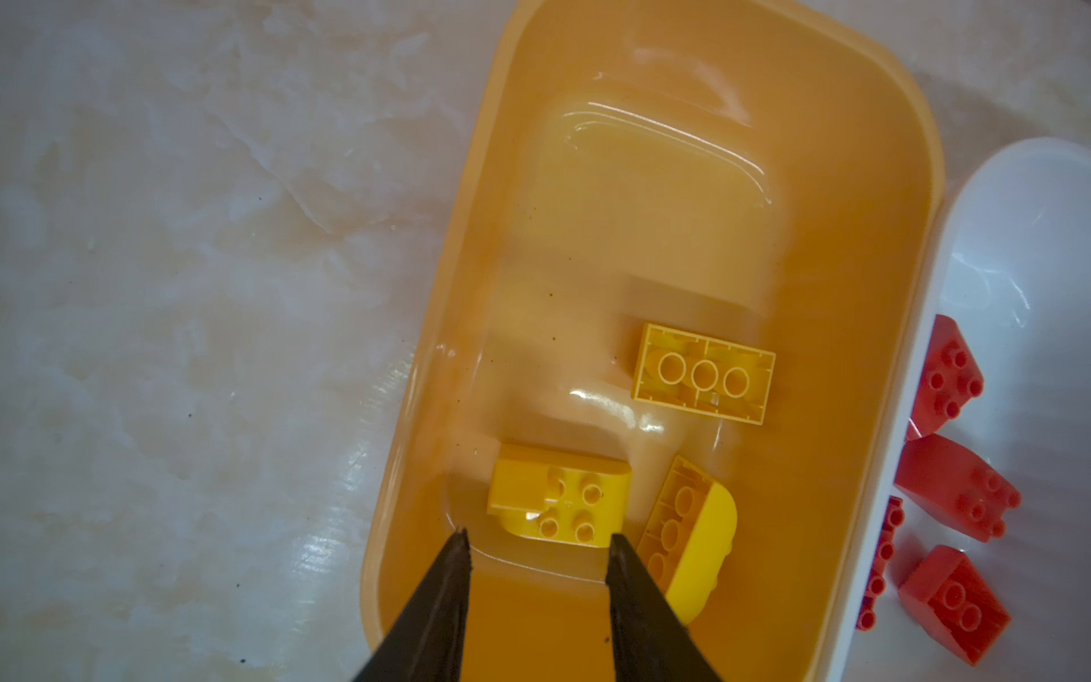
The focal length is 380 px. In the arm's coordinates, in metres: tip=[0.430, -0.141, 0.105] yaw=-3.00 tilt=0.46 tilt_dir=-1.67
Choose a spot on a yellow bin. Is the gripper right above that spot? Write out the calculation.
Yellow bin: at (702, 178)
Where the gripper would land: (513, 450)
Gap right in the picture: about 0.094 m
Gap up in the picture: about 0.121 m
Picture right, in the arm's axes = (cos(yaw), sin(yaw)) = (cos(-3.00), sin(-3.00)) = (-0.990, -0.141)
Picture up, in the arm's axes = (-sin(yaw), cos(yaw)) = (0.141, -0.990)
Move = gap right * picture right + gap up * picture up = 0.094 * (-0.990, -0.141) + 0.121 * (0.141, -0.990) = (-0.076, -0.133) m
Goal = tip + move = (0.430, -0.141) + (-0.076, -0.133) = (0.354, -0.274) m
Length of the move = sqrt((-0.076)^2 + (-0.133)^2) = 0.153 m
Lined up (within 0.02 m)? 0.153 >= 0.02, so no
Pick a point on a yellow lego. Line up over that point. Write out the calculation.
Yellow lego: at (558, 495)
Where the gripper would land: (513, 450)
Gap right in the picture: about 0.019 m
Gap up in the picture: about -0.017 m
Picture right, in the arm's axes = (cos(yaw), sin(yaw)) = (cos(-3.00), sin(-3.00)) = (-0.990, -0.141)
Picture up, in the arm's axes = (-sin(yaw), cos(yaw)) = (0.141, -0.990)
Move = gap right * picture right + gap up * picture up = 0.019 * (-0.990, -0.141) + (-0.017) * (0.141, -0.990) = (-0.021, 0.014) m
Goal = tip + move = (0.430, -0.141) + (-0.021, 0.014) = (0.409, -0.127) m
Length of the move = sqrt((-0.021)^2 + 0.014^2) = 0.025 m
Already lined up (within 0.02 m)? 0.025 >= 0.02, so no
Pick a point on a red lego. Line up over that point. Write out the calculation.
Red lego: at (945, 595)
Where the gripper would land: (513, 450)
Gap right in the picture: about 0.213 m
Gap up in the picture: about -0.072 m
Picture right, in the arm's axes = (cos(yaw), sin(yaw)) = (cos(-3.00), sin(-3.00)) = (-0.990, -0.141)
Picture up, in the arm's axes = (-sin(yaw), cos(yaw)) = (0.141, -0.990)
Move = gap right * picture right + gap up * picture up = 0.213 * (-0.990, -0.141) + (-0.072) * (0.141, -0.990) = (-0.221, 0.041) m
Goal = tip + move = (0.430, -0.141) + (-0.221, 0.041) = (0.209, -0.100) m
Length of the move = sqrt((-0.221)^2 + 0.041^2) = 0.225 m
Already lined up (within 0.02 m)? 0.225 >= 0.02, so no
